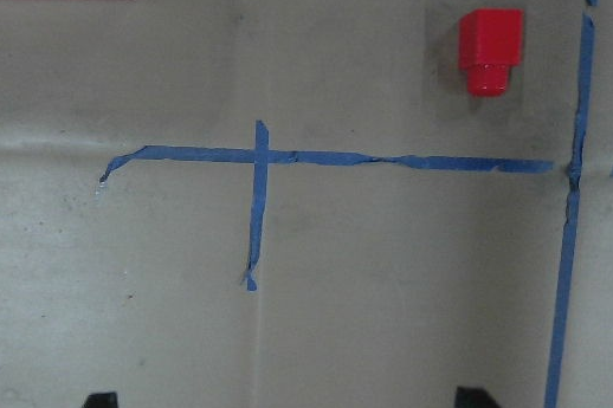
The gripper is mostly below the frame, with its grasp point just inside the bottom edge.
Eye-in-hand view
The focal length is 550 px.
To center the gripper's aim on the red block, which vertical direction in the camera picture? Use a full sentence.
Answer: Going by the hand-eye camera, the hand must shift toward the red block up.
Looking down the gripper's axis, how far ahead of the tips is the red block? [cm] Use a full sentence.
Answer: Along the gripper's pointing direction, the red block lies ahead of the fingertips by 23 cm.
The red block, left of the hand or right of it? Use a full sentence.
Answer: To line up with the red block, the gripper must shift right.
